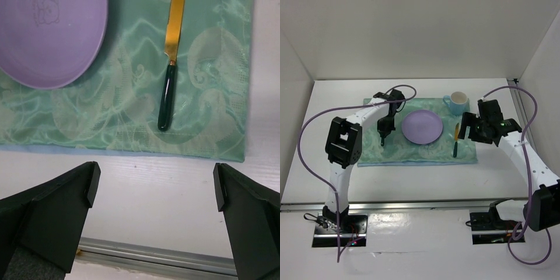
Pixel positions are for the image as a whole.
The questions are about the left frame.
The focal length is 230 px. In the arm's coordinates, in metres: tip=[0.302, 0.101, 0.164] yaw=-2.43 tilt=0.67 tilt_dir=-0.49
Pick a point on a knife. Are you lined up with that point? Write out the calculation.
Knife: pixel (169, 87)
Spot straight below the gripper: (192, 125)
Gap right in the picture ≈ -0.028 m
Gap up in the picture ≈ 0.045 m
Picture right, in the arm's axes = (cos(yaw), sin(yaw)) = (cos(-2.43), sin(-2.43)) = (-0.757, -0.653)
Picture up, in the arm's axes = (-sin(yaw), cos(yaw)) = (0.653, -0.757)
Move = gap right × picture right + gap up × picture up = -0.028 × (-0.757, -0.653) + 0.045 × (0.653, -0.757) = (0.051, -0.016) m
New position = tip + move = (0.302, 0.101) + (0.051, -0.016) = (0.353, 0.085) m
Distance to move = √(0.051² + (-0.016)²) = 0.053 m
Lined up (within 0.02 m)? 0.053 ≥ 0.02, so no
